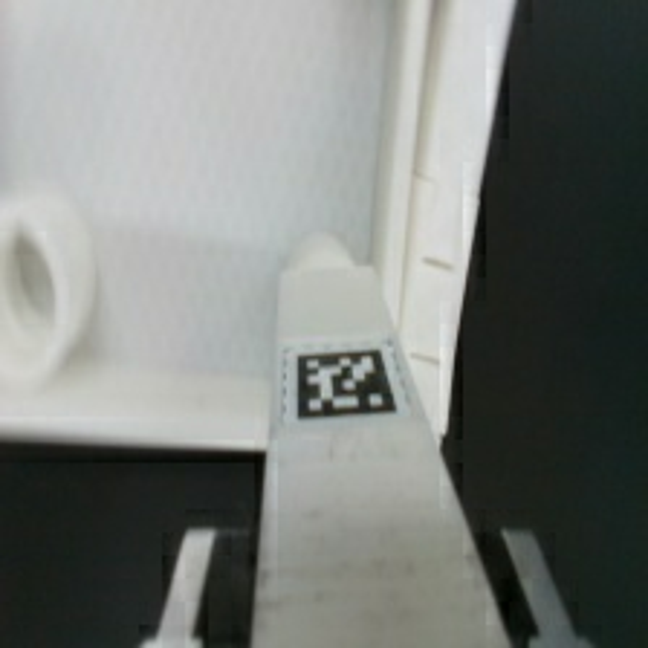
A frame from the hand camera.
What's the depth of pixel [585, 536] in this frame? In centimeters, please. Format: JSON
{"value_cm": 21.4}
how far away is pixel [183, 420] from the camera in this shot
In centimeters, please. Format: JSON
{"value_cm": 16.2}
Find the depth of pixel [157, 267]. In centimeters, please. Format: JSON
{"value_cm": 17.9}
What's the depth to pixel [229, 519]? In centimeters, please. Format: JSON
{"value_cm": 19.9}
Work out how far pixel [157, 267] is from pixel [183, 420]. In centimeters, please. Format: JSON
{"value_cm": 3.9}
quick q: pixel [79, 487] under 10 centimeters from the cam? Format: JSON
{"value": false}
